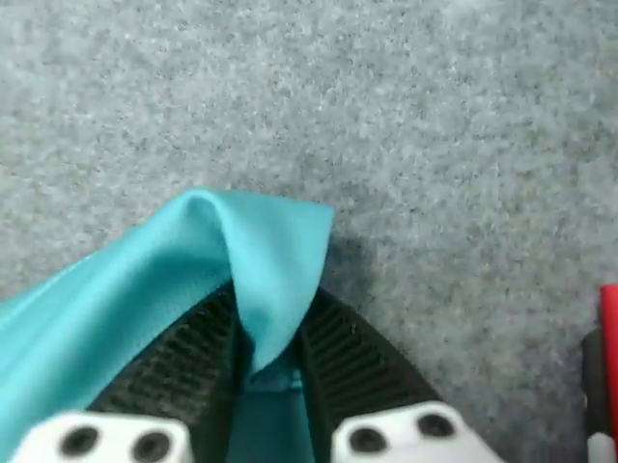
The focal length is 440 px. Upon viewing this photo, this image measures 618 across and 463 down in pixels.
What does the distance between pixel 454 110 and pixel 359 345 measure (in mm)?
76

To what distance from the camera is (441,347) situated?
0.416 feet

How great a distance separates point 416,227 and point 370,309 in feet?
0.091

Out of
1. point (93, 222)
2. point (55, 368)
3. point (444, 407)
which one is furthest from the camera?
point (93, 222)

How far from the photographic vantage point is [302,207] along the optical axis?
0.117 m

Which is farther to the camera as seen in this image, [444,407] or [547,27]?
[547,27]

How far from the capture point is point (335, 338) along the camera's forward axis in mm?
105

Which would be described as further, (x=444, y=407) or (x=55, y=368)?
(x=55, y=368)

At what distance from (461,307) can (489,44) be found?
78 millimetres

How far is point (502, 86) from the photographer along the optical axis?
0.131m

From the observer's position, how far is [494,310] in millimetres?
127

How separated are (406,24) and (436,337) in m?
0.093

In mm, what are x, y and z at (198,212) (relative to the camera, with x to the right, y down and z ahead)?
(-28, -4, 116)

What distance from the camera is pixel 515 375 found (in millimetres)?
125

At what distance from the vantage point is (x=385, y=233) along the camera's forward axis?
13.0 cm

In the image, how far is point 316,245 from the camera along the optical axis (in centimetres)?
11.4

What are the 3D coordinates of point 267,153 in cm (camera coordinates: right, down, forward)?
(-1.1, -2.2, 13.2)

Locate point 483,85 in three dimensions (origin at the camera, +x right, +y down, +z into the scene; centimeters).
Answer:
(5.3, -4.2, 13.1)

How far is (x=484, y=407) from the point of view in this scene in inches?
4.93

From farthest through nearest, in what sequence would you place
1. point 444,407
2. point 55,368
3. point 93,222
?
point 93,222 → point 55,368 → point 444,407

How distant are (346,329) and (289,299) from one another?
16 mm

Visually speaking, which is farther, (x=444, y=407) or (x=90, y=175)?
(x=90, y=175)

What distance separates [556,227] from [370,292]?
0.187 feet
